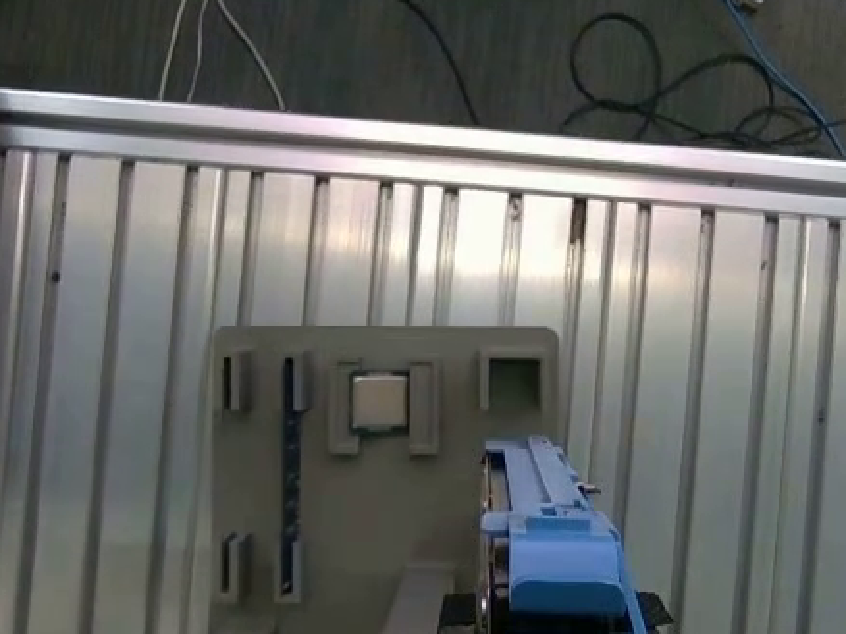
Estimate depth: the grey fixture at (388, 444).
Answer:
Around 459 millimeters.
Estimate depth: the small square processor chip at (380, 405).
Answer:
Around 452 millimeters.
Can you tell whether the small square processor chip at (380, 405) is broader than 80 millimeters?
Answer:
No.
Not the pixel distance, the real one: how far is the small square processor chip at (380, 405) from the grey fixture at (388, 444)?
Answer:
Around 25 millimeters.
